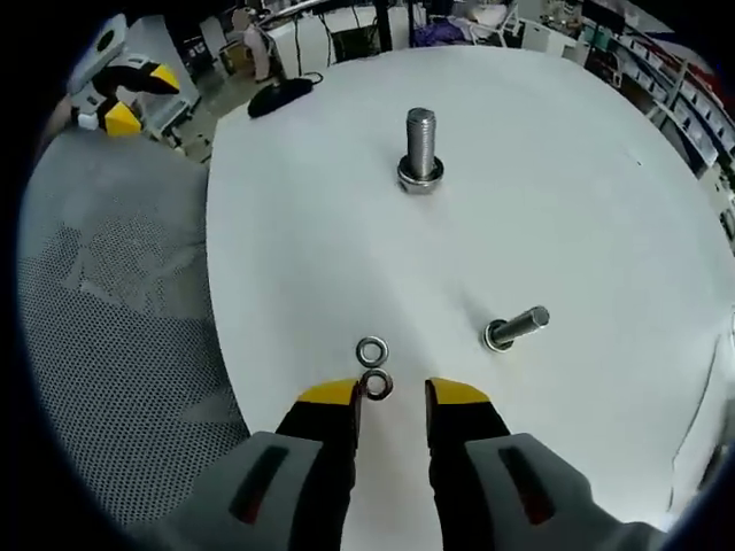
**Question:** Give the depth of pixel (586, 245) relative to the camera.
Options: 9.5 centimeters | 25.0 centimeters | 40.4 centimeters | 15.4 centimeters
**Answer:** 15.4 centimeters

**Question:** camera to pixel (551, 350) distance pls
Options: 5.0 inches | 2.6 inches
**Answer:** 5.0 inches

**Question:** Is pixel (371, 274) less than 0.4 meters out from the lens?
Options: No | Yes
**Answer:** Yes

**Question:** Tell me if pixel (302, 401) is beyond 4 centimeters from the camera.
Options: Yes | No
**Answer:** Yes

